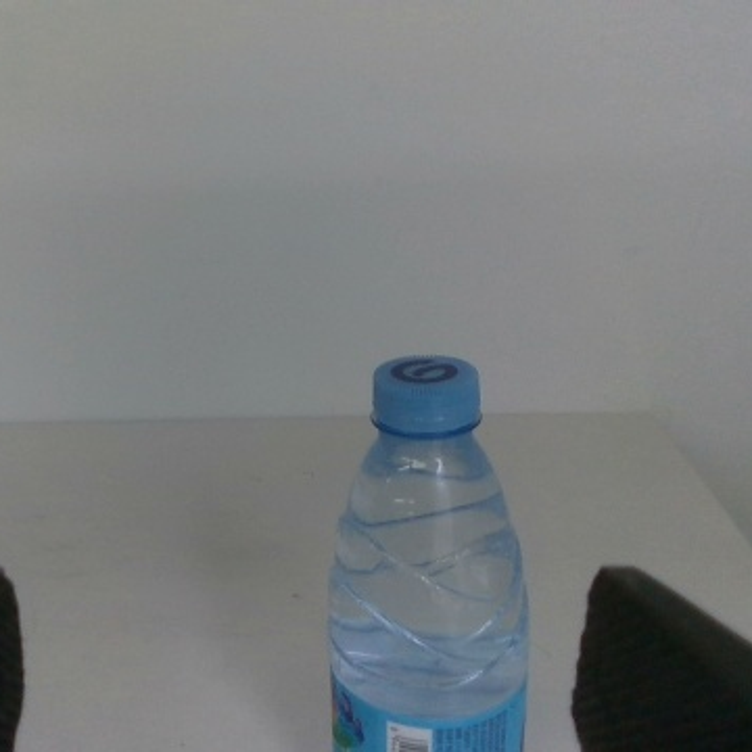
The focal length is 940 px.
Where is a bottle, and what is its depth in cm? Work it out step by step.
Pixel: (427, 625)
Edges: (337, 554), (519, 554)
Apparent size = 519 - 337 = 182 px
True size ≈ 5.5 cm
Distance from the camera = focal length · true size / apparent size = 940 · 5.5 / 182 = 28.4 cm
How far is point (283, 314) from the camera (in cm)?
64.3
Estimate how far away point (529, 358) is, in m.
0.64
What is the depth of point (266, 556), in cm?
50.4
